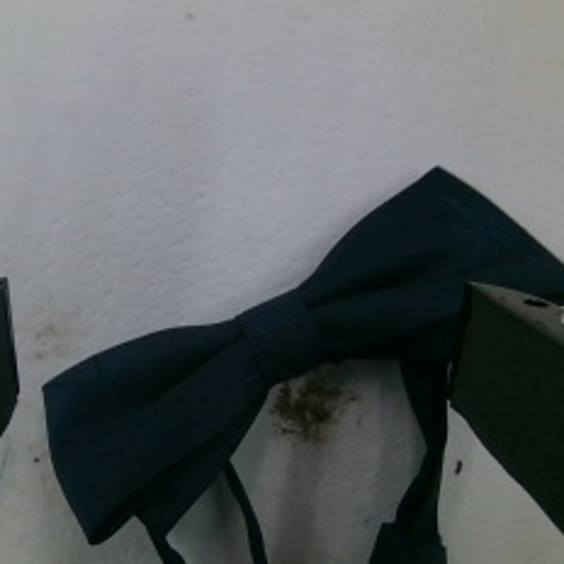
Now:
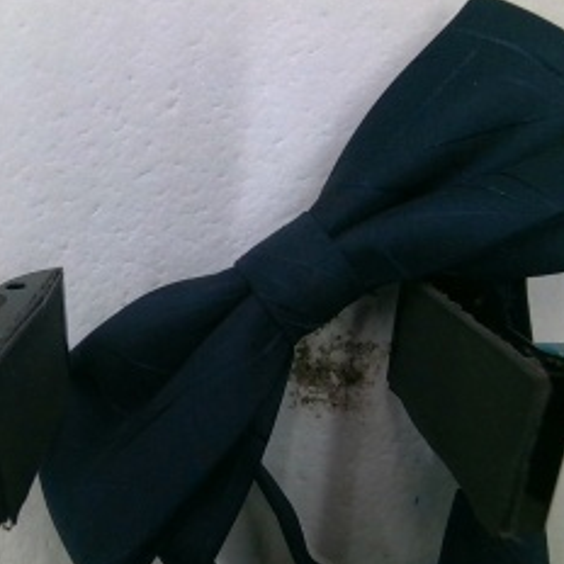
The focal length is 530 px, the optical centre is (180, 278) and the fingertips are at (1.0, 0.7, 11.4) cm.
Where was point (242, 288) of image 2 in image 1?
[237, 333]
